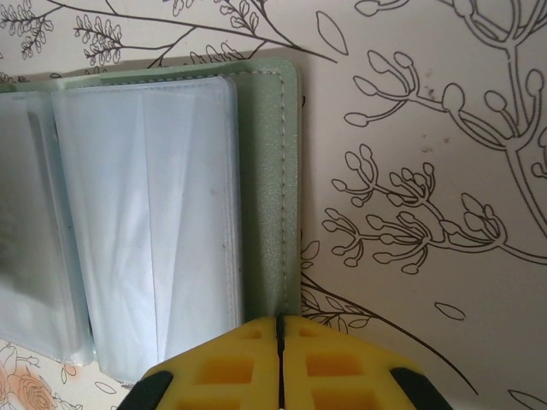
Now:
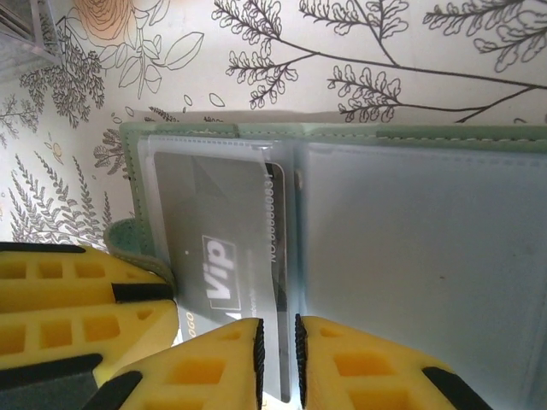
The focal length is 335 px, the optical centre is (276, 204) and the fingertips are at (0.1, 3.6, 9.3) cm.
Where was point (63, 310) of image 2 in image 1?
out of view
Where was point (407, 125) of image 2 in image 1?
[129, 65]
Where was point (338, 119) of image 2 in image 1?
[85, 63]
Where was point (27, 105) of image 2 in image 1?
out of view
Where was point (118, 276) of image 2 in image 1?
out of view
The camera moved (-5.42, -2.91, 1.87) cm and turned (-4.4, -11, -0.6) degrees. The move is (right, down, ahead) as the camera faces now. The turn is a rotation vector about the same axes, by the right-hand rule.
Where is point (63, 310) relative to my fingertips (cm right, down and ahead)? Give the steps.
Match in image 1: out of view, so can't triangulate
Estimated depth ~ 10.0 cm
Right of the camera = (x - centre x) * depth / focal length = (63 - 276) * 10.0 / 335 = -6.4 cm
Down from the camera = (y - centre y) * depth / focal length = (310 - 204) * 10.0 / 335 = 3.2 cm
From the fingertips = (right, down, depth) - fingertips = (-6.4, 3.2, 10.0) - (0.1, 3.6, 9.3) = (-6.5, -0.4, 0.7) cm
Would the fingertips close on that exact spot? no
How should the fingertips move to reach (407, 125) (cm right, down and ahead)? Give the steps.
Match in image 1: (129, 65)
Lens distortion: small
Without the rotation = (129, 65) rotated by (4.4, 11, 0.6) degrees = (198, 42)
Disparity in x = 198 - 407 = -209 px
Pixels from centre = 198 - 276 = -78 px
Depth = (focal length * move right - pixels from centre * move ahead) / disparity = (335 * (-5.42) - (-78) * 1.87) / (-209) = (-1815.7 - (-145.86)) / (-209) = -1669.84 / (-209) = 8.0 cm
Right of the camera = (x - centre x) * depth / focal length = (407 - 276) * 8.0 / 335 = 3.1 cm
Down from the camera = (y - centre y) * depth / focal length = (125 - 204) * 8.0 / 335 = -1.9 cm
From the fingertips = (right, down, depth) - fingertips = (3.1, -1.9, 8.0) - (0.1, 3.6, 9.3) = (3.0, -5.5, -1.3) cm
Would the fingertips close on that exact spot? no
